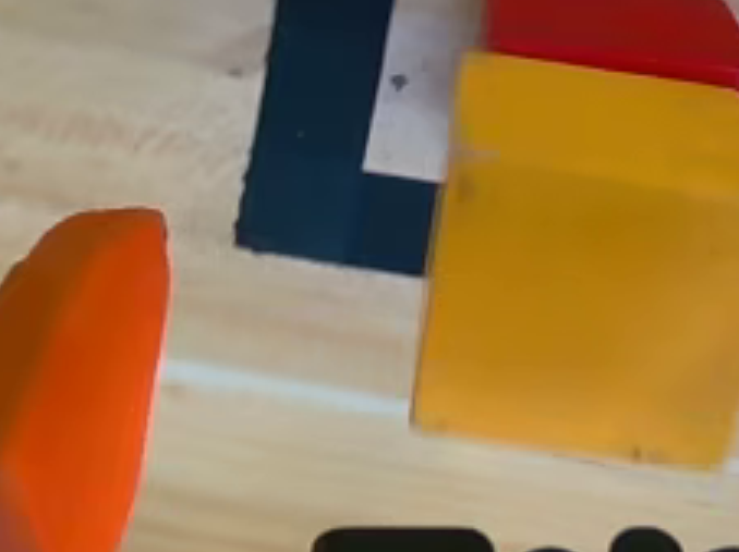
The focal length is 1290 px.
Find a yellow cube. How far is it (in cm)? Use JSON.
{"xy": [613, 223], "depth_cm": 14.8}
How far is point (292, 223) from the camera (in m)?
0.236
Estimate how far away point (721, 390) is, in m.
0.156
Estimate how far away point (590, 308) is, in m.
0.152
